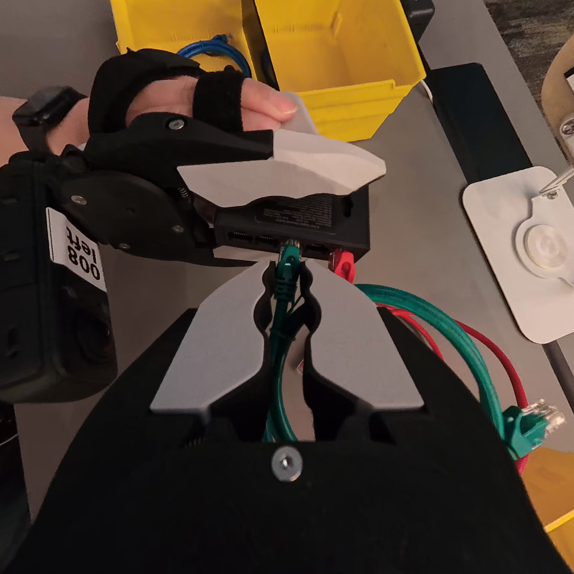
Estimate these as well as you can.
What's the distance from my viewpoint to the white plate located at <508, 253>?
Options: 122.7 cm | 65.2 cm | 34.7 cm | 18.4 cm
34.7 cm
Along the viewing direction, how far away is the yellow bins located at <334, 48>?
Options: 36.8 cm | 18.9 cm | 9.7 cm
36.8 cm
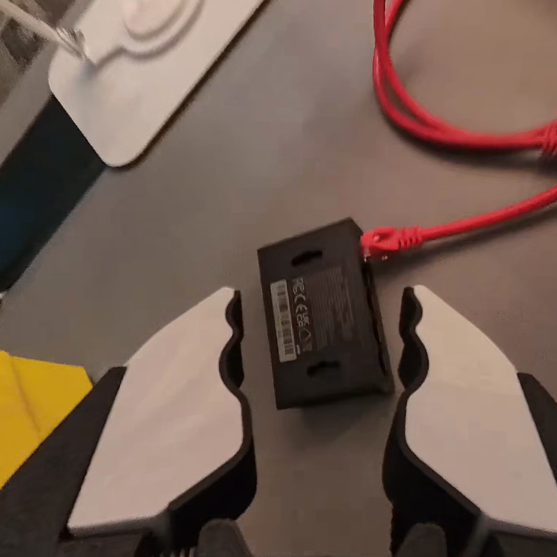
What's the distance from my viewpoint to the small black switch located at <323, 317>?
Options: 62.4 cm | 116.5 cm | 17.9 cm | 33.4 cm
17.9 cm
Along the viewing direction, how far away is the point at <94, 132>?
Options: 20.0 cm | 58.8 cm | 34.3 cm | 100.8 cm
34.3 cm
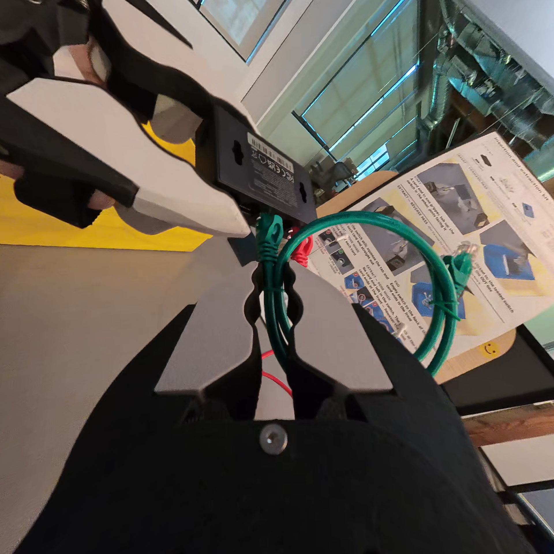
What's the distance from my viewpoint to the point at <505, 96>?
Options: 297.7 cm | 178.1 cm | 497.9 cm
297.7 cm
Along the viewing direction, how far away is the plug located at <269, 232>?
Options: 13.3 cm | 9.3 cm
13.3 cm
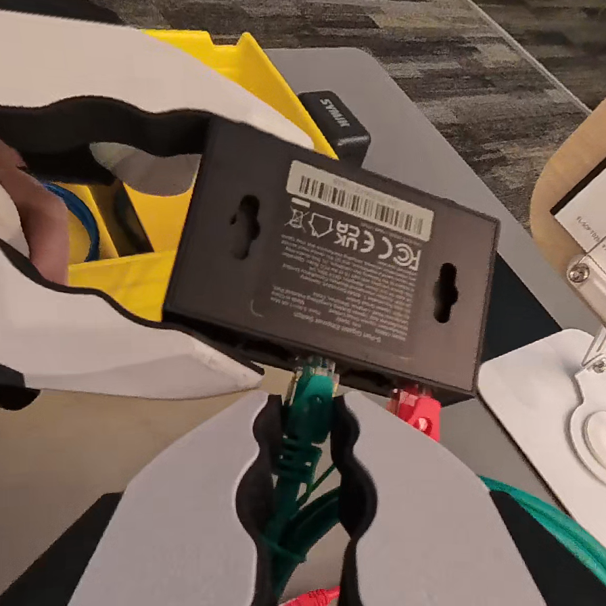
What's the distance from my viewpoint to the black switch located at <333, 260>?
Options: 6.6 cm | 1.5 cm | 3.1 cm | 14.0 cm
14.0 cm
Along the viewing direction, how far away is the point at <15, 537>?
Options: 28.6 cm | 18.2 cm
28.6 cm
